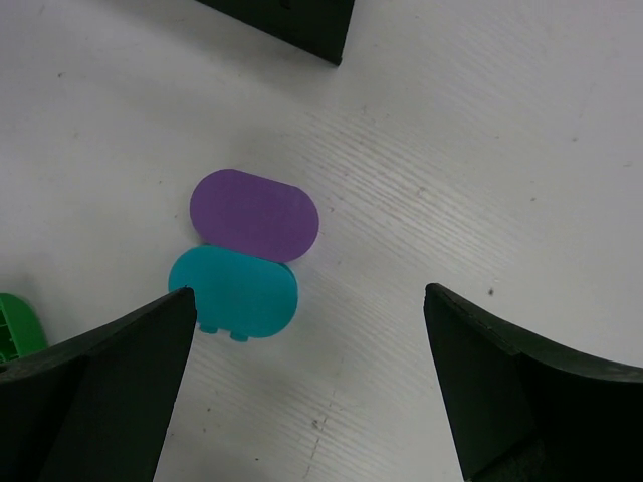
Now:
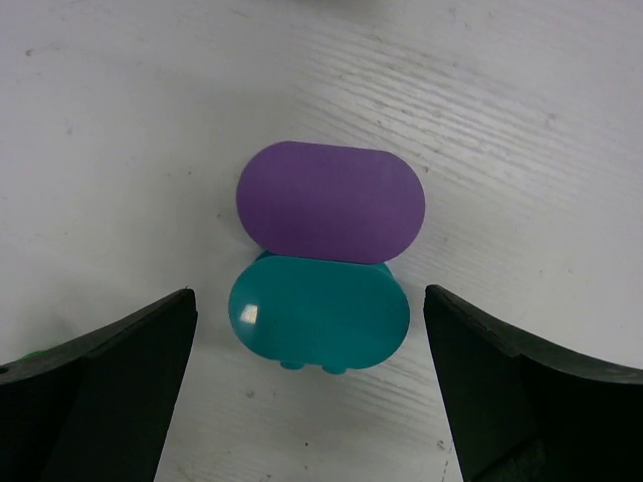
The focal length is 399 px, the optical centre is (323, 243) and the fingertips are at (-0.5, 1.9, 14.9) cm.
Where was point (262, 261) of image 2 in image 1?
[198, 248]
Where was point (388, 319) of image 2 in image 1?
[282, 304]
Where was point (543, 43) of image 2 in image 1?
[420, 140]
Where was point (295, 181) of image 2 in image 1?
[232, 196]
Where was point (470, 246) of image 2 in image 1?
[357, 271]
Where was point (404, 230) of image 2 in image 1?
[302, 242]
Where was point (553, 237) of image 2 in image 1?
[415, 273]
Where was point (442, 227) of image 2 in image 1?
[338, 253]
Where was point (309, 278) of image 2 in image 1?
[231, 265]
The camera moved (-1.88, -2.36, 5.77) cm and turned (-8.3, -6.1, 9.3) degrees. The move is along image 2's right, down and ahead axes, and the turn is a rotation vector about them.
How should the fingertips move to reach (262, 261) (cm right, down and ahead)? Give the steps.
Same point in image 1: (198, 248)
Lens distortion: small
Corrected for the turn = (198, 248) rotated by (8.3, 6.1, -9.3) degrees = (240, 207)
Disparity in y = 207 - 261 = -54 px
Pixels from centre = 207 - 243 = -36 px
Depth = (focal length * move down - pixels from centre * move ahead) / disparity = (399 * (-2.36) - (-36) * 5.77) / (-54) = (-941.64 - (-207.72)) / (-54) = -733.92 / (-54) = 13.6 cm
Right of the camera = (x - centre x) * depth / focal length = (262 - 323) * 13.6 / 399 = -2.1 cm
Down from the camera = (y - centre y) * depth / focal length = (261 - 243) * 13.6 / 399 = 0.6 cm
From the fingertips = (right, down, depth) - fingertips = (-2.1, 0.6, 13.6) - (-0.5, 1.9, 14.9) = (-1.6, -1.3, -1.3) cm
Between the fingers? no
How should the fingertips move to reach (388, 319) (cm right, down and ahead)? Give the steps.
Same point in image 1: (282, 304)
Lens distortion: small
Corrected for the turn = (282, 304) rotated by (8.3, 6.1, -9.3) degrees = (330, 248)
Disparity in y = 248 - 319 = -71 px
Pixels from centre = 248 - 243 = 5 px
Depth = (focal length * move down - pixels from centre * move ahead) / disparity = (399 * (-2.36) - 5 * 5.77) / (-71) = (-941.64 - 28.85) / (-71) = -970.49 / (-71) = 13.7 cm
Right of the camera = (x - centre x) * depth / focal length = (388 - 323) * 13.7 / 399 = 2.2 cm
Down from the camera = (y - centre y) * depth / focal length = (319 - 243) * 13.7 / 399 = 2.6 cm
From the fingertips = (right, down, depth) - fingertips = (2.2, 2.6, 13.7) - (-0.5, 1.9, 14.9) = (2.7, 0.7, -1.2) cm
Between the fingers? maybe
